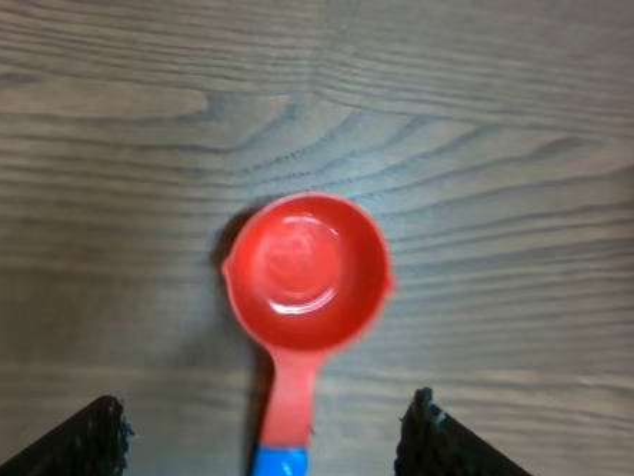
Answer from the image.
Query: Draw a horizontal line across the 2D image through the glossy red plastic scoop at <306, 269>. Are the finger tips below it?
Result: yes
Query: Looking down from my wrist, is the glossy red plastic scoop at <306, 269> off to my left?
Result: no
